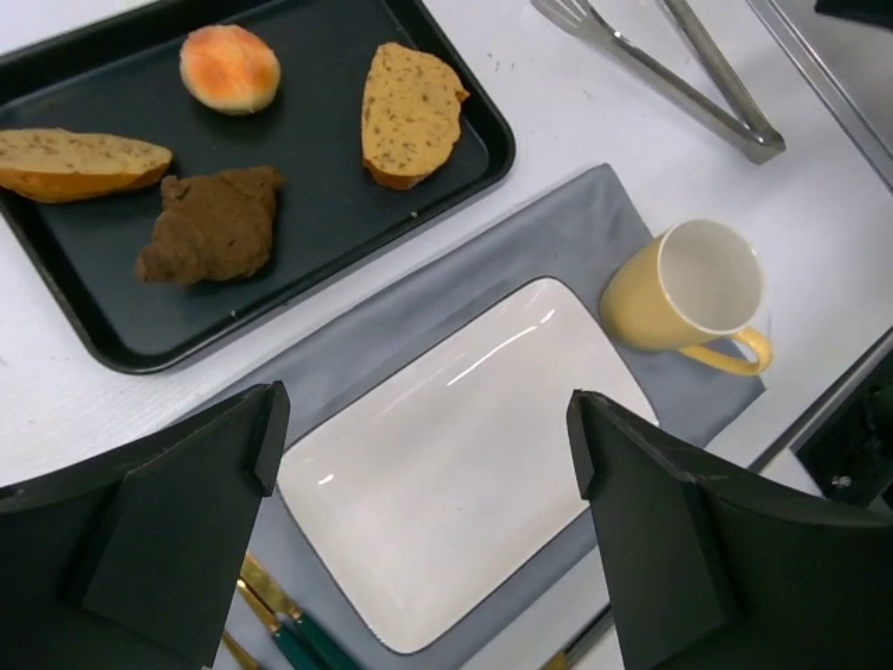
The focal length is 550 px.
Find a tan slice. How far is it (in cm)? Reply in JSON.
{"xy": [413, 94], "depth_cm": 42.2}
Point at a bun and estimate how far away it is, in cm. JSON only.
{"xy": [230, 70], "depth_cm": 37.8}
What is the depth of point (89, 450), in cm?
34.3
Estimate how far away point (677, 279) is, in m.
0.41
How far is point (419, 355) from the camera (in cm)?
37.8
